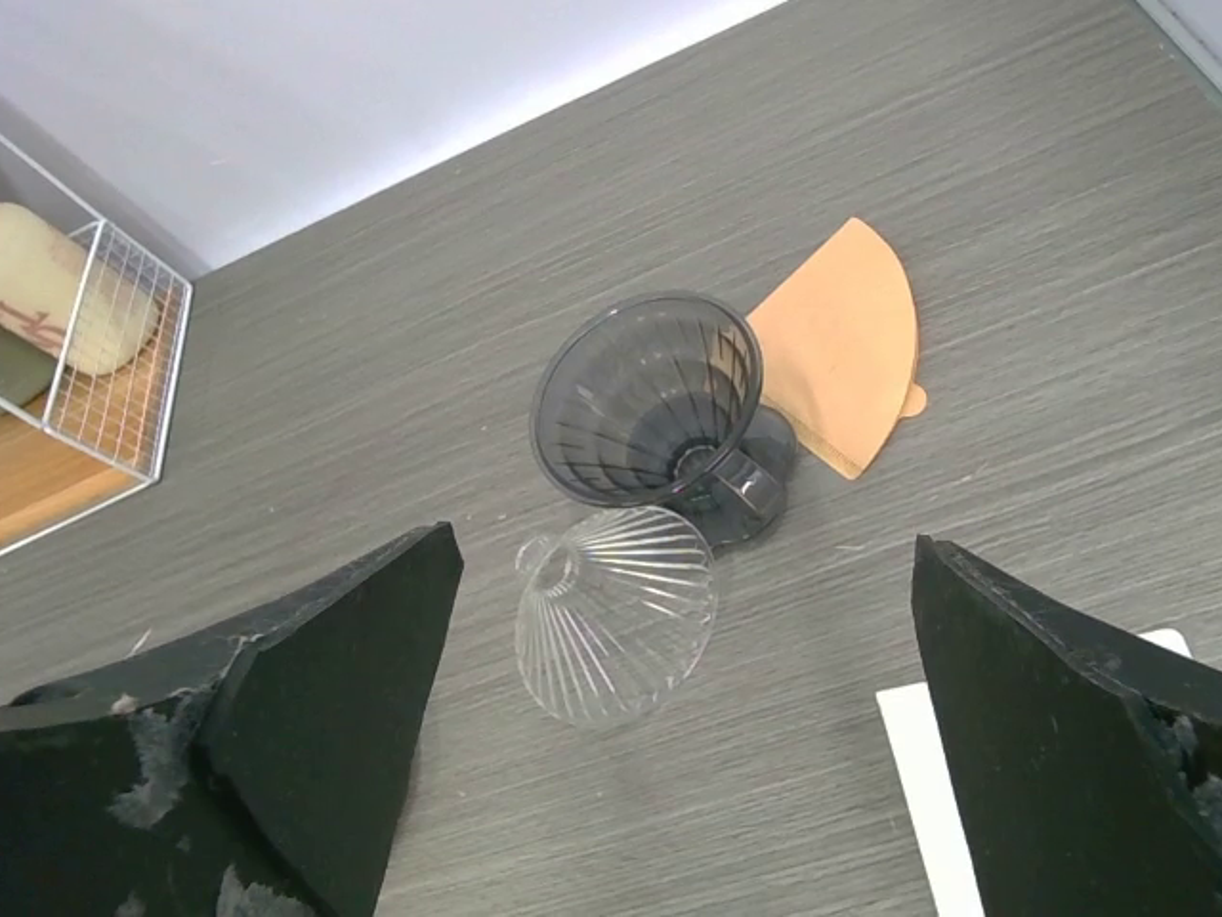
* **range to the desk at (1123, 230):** 39.9 centimeters
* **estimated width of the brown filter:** 8.9 centimeters
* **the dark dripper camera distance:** 40.1 centimeters
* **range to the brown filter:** 41.9 centimeters
